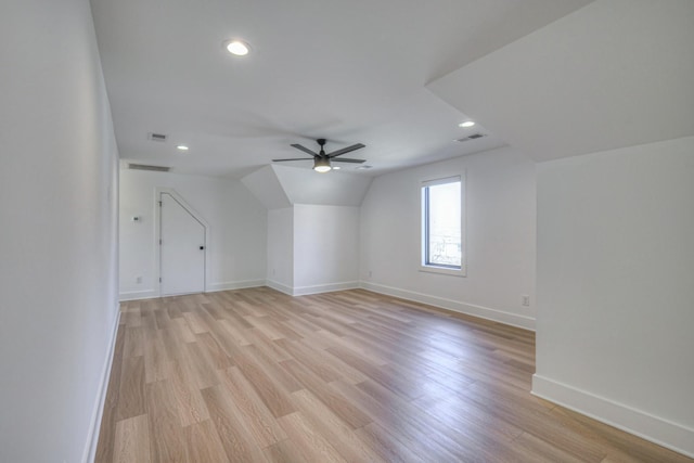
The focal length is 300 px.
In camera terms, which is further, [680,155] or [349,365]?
[349,365]

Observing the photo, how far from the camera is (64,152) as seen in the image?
1113 millimetres

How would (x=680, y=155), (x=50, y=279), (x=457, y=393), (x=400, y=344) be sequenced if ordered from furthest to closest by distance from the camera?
(x=400, y=344), (x=457, y=393), (x=680, y=155), (x=50, y=279)

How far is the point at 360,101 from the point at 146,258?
512 centimetres

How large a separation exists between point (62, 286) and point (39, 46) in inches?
30.4

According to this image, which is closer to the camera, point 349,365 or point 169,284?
point 349,365

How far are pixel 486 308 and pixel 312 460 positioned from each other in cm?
350

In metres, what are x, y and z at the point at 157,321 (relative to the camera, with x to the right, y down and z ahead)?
(-2.66, 1.26, 4.27)

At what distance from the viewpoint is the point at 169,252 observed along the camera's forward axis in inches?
232

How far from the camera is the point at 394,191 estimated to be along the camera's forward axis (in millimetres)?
5961

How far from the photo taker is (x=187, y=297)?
5.83m

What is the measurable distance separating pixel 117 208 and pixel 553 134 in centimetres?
551

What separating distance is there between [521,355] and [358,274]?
160 inches

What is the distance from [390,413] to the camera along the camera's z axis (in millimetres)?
2125

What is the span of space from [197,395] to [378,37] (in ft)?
9.32

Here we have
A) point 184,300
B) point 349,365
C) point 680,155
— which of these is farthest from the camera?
point 184,300

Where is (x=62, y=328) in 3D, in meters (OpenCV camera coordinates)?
(-1.02, 0.35, 1.09)

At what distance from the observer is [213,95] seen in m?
2.60

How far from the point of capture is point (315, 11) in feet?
5.32

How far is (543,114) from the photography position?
2023 millimetres

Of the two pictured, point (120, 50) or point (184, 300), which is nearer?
point (120, 50)

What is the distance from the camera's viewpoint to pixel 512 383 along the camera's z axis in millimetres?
2555

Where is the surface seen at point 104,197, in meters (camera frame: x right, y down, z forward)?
(-1.98, -0.27, 2.48)
